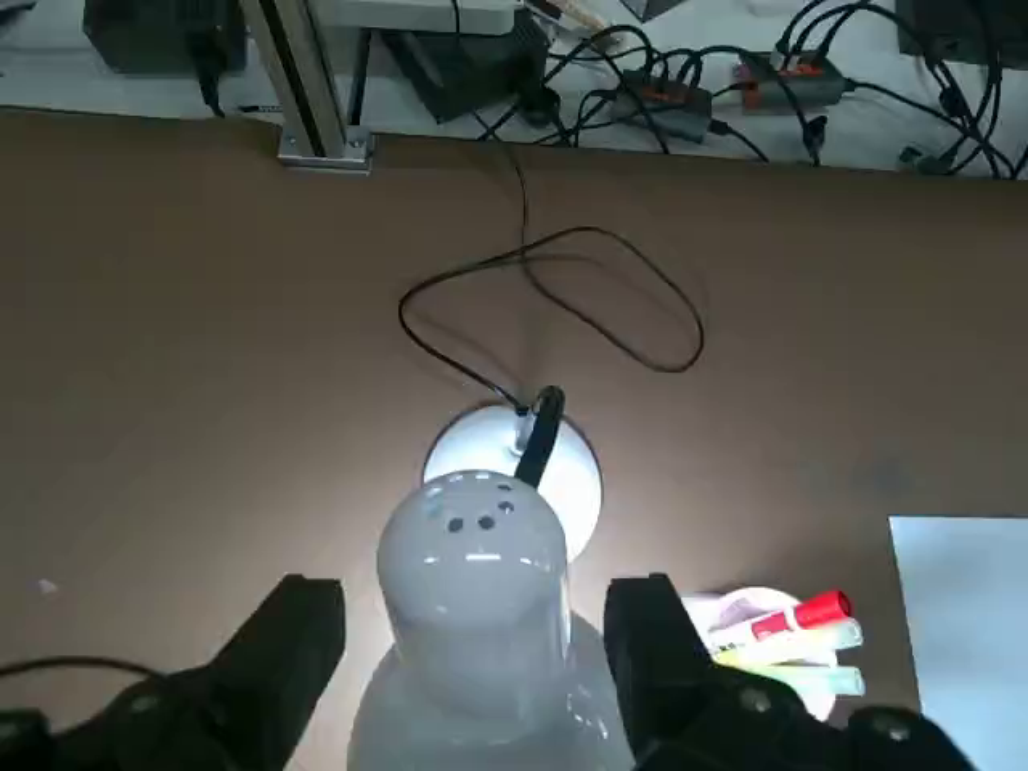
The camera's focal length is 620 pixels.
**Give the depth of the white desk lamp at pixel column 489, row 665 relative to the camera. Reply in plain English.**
Maybe 0.155 m.

